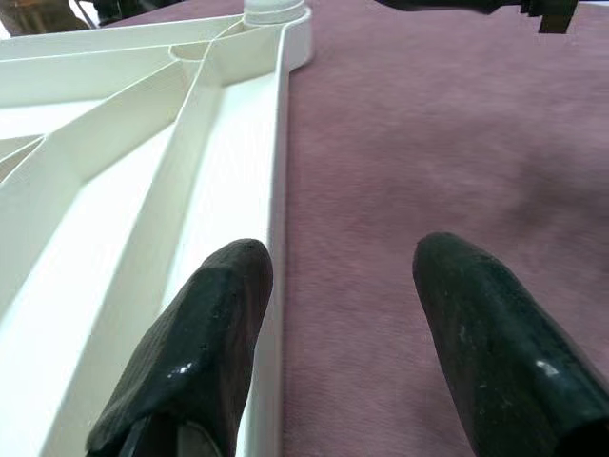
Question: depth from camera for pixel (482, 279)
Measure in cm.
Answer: 7.0

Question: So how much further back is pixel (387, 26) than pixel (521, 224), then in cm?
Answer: 22.9

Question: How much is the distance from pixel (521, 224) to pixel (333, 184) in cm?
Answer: 10.3

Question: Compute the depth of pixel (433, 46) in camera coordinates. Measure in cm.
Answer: 37.3

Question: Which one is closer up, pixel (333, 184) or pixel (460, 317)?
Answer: pixel (460, 317)

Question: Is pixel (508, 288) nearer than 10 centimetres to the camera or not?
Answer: Yep

